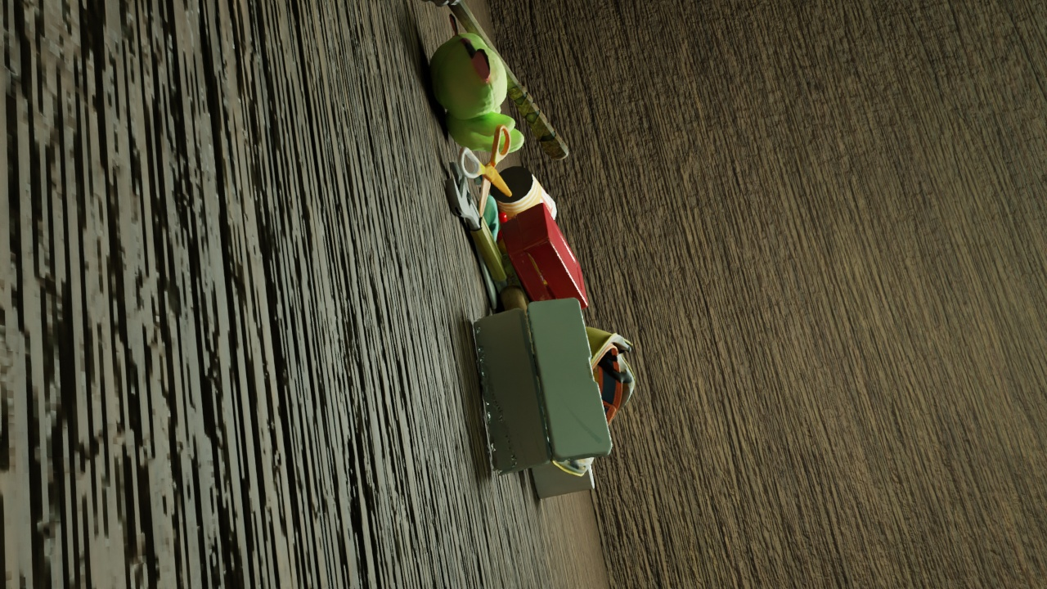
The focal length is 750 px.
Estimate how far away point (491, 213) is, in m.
1.272
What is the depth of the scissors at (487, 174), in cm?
99.2
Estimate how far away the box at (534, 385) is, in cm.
86.0
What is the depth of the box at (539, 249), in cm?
120.5
